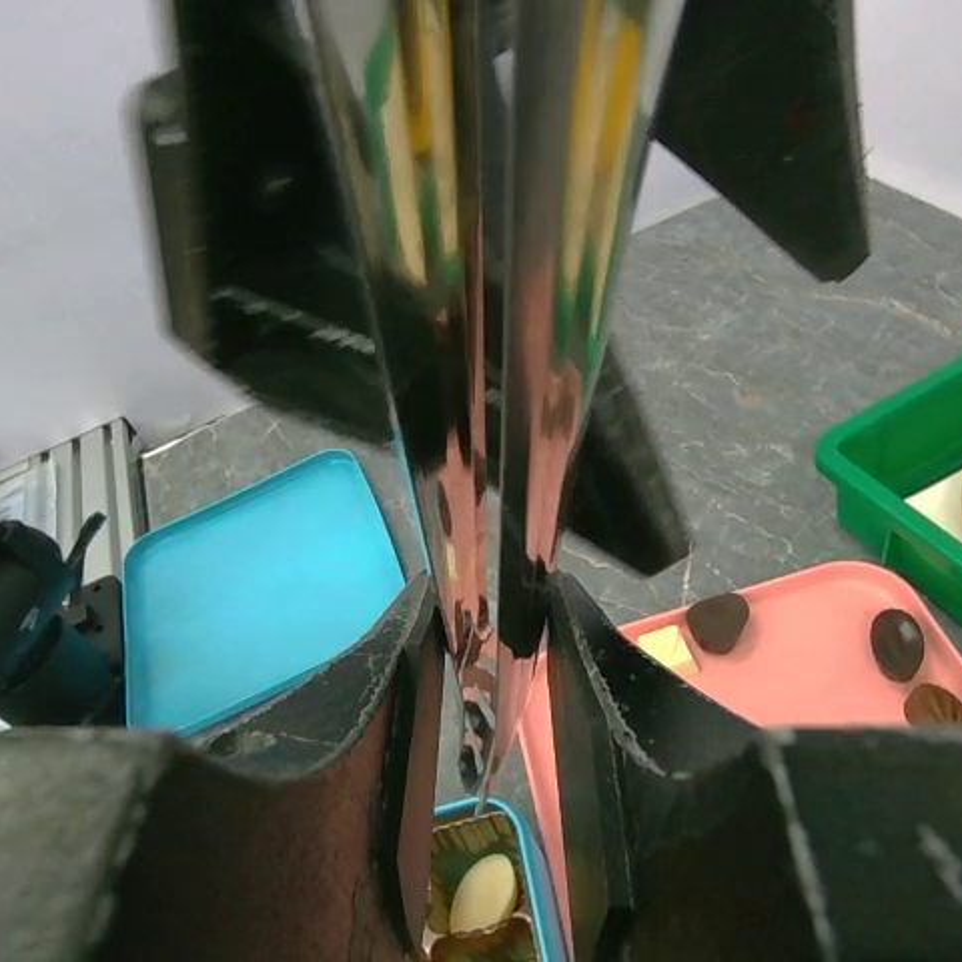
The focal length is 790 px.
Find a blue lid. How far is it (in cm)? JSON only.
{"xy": [255, 590], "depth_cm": 53.1}
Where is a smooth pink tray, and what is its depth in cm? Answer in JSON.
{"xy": [802, 670], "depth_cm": 40.3}
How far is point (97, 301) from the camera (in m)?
0.657
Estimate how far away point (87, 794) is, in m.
0.032
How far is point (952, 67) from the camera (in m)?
0.618
